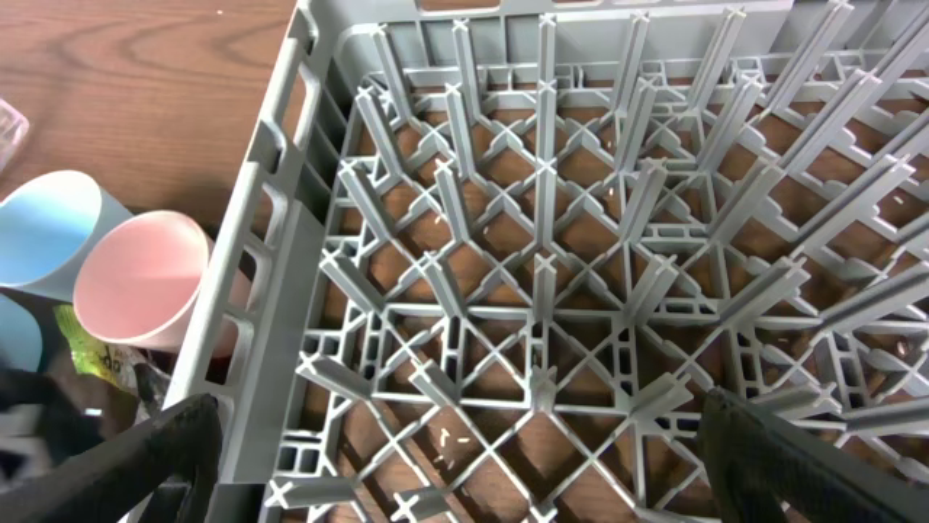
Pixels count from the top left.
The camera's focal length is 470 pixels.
<question>What's the approach-axis offset to the pink cup near (142, 269) from the fingertips?
1) 7.2 centimetres 2) 15.7 centimetres</question>
<answer>2</answer>
<question>What's the distance from my viewpoint to the light-blue cup near (60, 212)?
1) 8.4 centimetres 2) 30.1 centimetres 3) 15.9 centimetres</question>
<answer>2</answer>
<question>How much lateral travel brings the tool tip in line with the light-blue cup near (60, 212)?
1) left by 25.9 centimetres 2) right by 25.9 centimetres</question>
<answer>1</answer>
<question>Give the lateral move that would center the gripper on the pink cup near (142, 269).
1) left by 17.4 centimetres 2) right by 17.4 centimetres</question>
<answer>1</answer>
